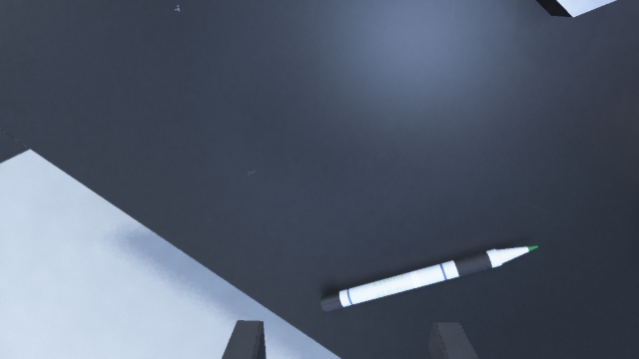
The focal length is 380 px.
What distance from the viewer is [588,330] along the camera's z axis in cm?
27.7

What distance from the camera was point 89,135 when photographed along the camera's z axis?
0.757 feet

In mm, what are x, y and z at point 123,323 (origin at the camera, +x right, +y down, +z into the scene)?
(-241, 177, 468)

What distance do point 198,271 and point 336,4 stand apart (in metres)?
0.521

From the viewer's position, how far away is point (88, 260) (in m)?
0.494

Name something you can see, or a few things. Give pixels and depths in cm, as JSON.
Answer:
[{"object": "pen", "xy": [421, 277], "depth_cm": 25.2}]

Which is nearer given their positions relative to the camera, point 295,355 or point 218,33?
point 218,33

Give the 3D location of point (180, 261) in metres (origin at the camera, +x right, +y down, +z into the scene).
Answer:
(-0.219, 0.130, 0.600)

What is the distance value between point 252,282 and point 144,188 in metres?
0.098

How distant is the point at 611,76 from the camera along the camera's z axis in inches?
7.95

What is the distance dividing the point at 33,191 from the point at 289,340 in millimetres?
439

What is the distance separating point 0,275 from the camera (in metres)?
0.411

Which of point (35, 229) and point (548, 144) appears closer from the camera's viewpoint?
point (548, 144)

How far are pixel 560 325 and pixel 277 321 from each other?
0.474 metres

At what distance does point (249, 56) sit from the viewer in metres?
0.207

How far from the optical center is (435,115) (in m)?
0.215

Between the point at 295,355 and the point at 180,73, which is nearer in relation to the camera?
the point at 180,73

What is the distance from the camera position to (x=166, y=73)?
0.213 meters
